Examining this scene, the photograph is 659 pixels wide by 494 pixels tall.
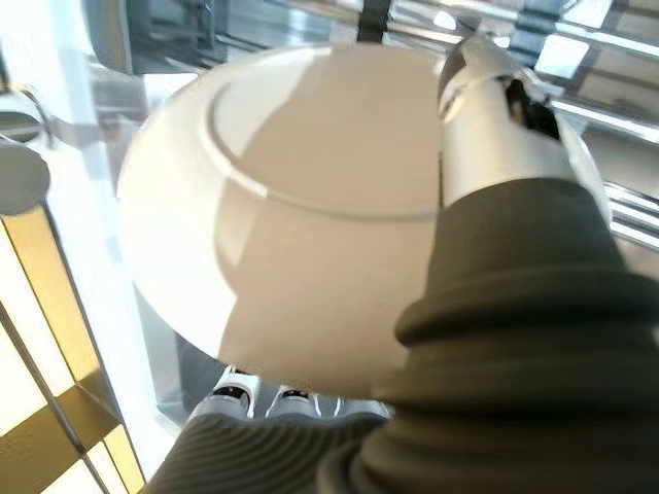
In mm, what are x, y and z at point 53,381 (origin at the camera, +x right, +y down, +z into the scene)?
(-386, 182, 443)

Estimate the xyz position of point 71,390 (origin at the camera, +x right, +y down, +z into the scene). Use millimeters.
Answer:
(-403, 218, 497)

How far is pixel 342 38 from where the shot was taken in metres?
0.219

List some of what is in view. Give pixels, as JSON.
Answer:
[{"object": "plate", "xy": [309, 206]}]

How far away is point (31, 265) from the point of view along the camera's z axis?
345 millimetres

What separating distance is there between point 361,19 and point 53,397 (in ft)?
1.946

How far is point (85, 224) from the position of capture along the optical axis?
311 mm

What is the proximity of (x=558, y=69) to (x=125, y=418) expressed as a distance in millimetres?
691

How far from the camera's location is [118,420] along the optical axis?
1.672 feet

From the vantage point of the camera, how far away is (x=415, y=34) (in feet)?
0.650

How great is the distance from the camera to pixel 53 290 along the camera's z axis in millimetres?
373

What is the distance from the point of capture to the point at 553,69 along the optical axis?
178 mm

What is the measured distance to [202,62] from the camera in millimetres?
218

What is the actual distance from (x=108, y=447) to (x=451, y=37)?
69.4cm
